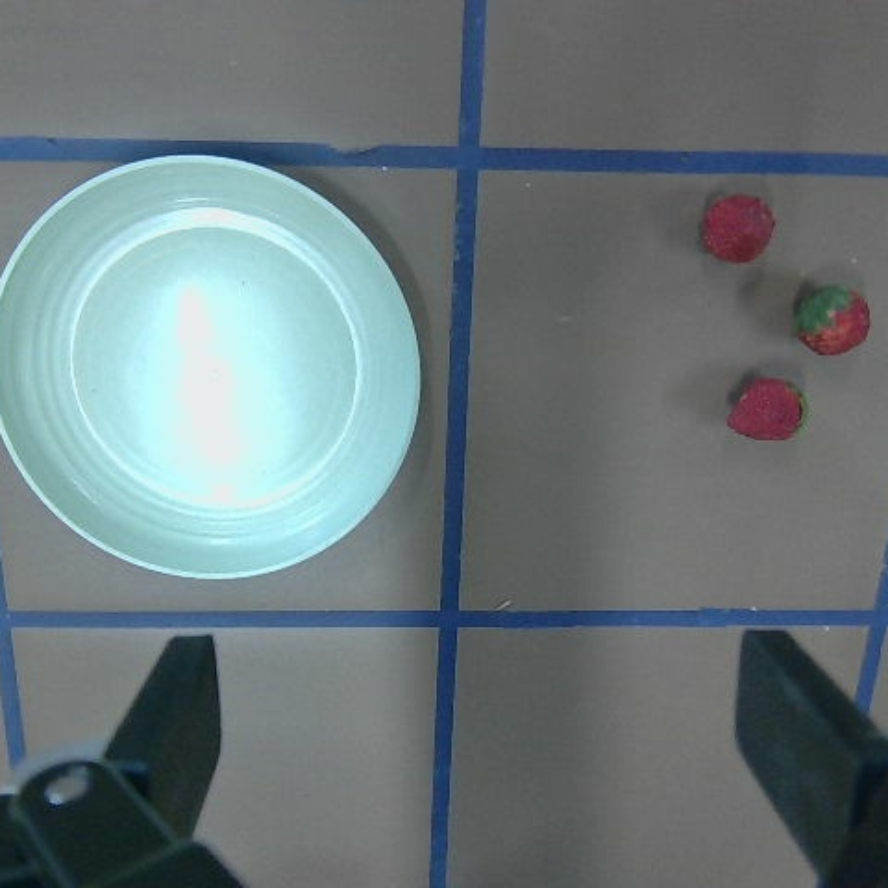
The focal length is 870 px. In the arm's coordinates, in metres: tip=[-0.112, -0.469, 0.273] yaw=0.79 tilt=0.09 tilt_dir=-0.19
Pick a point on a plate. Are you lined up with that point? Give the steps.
Plate: pixel (204, 359)
Spot straight below the gripper: (420, 363)
Gap right in the image ≈ -0.103 m
Gap up in the image ≈ 0.005 m
Image right, in the arm's axes = (cos(yaw), sin(yaw)) = (cos(0.79), sin(0.79)) = (0.704, 0.710)
Image up, in the arm's axes = (-sin(yaw), cos(yaw)) = (-0.710, 0.704)
Move = gap right × image right + gap up × image up = -0.103 × (0.704, 0.710) + 0.005 × (-0.710, 0.704) = (-0.076, -0.070) m
New position = tip + move = (-0.112, -0.469) + (-0.076, -0.070) = (-0.188, -0.539) m
Length of the move = √((-0.076)² + (-0.070)²) = 0.103 m
Lined up (within 0.02 m)? 0.103 ≥ 0.02, so no
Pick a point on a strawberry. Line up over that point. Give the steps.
Strawberry: pixel (772, 406)
Spot straight below the gripper: (420, 363)
Gap right in the image ≈ 0.165 m
Gap up in the image ≈ -0.019 m
Image right, in the arm's axes = (cos(yaw), sin(yaw)) = (cos(0.79), sin(0.79)) = (0.704, 0.710)
Image up, in the arm's axes = (-sin(yaw), cos(yaw)) = (-0.710, 0.704)
Move = gap right × image right + gap up × image up = 0.165 × (0.704, 0.710) + (-0.019) × (-0.710, 0.704) = (0.130, 0.104) m
New position = tip + move = (-0.112, -0.469) + (0.130, 0.104) = (0.018, -0.365) m
Length of the move = √(0.130² + 0.104²) = 0.166 m
Lined up to begin with (within 0.02 m)? 0.166 ≥ 0.02, so no
